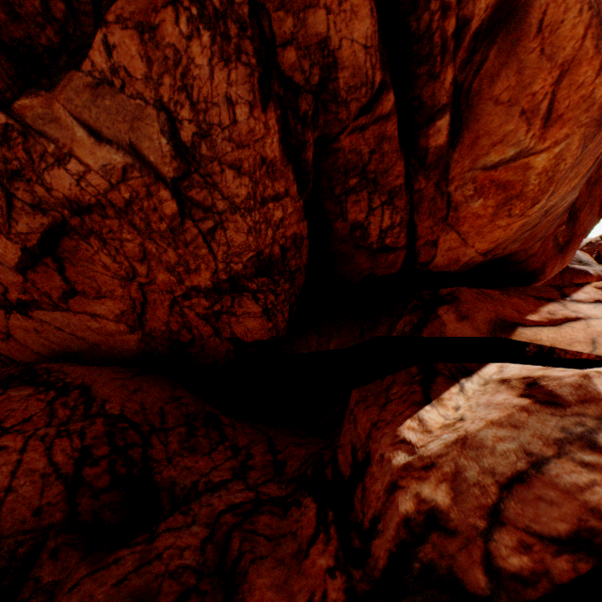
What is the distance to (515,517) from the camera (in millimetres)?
3059

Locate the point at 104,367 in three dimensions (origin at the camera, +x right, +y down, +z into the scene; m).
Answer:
(-5.07, 1.72, 7.79)

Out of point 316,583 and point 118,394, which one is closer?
point 316,583

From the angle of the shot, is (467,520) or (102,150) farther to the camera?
(102,150)

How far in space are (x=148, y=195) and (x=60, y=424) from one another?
4.80 meters

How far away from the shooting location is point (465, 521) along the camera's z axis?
3.21 metres

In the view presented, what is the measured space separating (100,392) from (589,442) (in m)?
8.19

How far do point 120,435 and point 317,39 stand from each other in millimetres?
7924

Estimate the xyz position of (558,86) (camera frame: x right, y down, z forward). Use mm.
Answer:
(4180, -3492, 4891)

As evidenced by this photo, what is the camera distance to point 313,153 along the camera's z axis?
5.85m

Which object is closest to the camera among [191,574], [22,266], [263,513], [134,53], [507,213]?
[191,574]

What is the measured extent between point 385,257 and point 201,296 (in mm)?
4581

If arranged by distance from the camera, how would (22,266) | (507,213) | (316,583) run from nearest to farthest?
(316,583) → (507,213) → (22,266)

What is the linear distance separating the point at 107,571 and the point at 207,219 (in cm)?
589

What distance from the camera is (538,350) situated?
29.4 metres

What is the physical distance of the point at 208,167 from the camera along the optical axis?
590 cm

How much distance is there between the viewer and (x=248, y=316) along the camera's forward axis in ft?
25.3

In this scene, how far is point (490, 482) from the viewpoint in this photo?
3334 mm

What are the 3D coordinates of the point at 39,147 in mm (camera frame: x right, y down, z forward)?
(-5042, -2960, 5793)

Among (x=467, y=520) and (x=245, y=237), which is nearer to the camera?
(x=467, y=520)

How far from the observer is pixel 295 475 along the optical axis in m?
5.27

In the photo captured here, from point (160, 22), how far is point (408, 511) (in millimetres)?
8055

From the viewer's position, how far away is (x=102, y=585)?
3.98m
